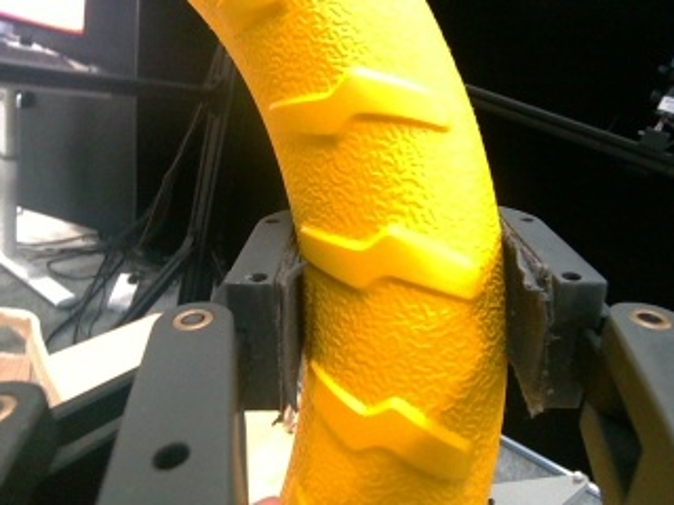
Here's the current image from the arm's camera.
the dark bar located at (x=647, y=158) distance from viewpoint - 0.87 m
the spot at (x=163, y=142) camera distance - 1.61 m
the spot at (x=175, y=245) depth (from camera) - 1.74 m
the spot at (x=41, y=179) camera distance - 1.89 m
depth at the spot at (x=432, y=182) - 0.08 m
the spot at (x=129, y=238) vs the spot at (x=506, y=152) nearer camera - the spot at (x=506, y=152)
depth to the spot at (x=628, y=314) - 0.07 m
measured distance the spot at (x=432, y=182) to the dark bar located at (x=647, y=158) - 1.01 m
